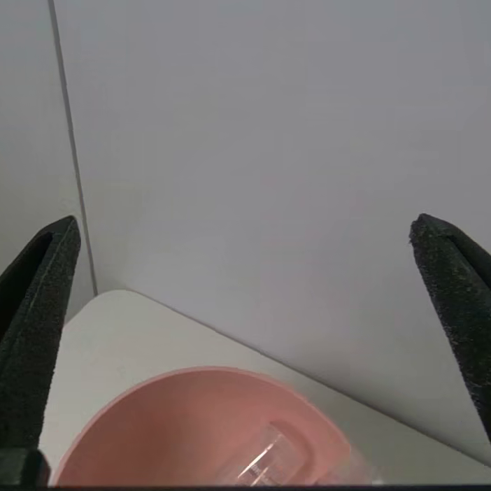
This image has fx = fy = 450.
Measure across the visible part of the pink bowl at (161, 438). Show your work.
Actual size: about 12.5 cm
Opposite edges: (84, 428), (333, 424)
Apparent size = sqrt((333 - 84)^2 + (428 - 424)^2) = 249 px
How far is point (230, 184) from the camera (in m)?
0.26
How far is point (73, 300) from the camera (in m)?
0.44
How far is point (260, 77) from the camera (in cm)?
21.5
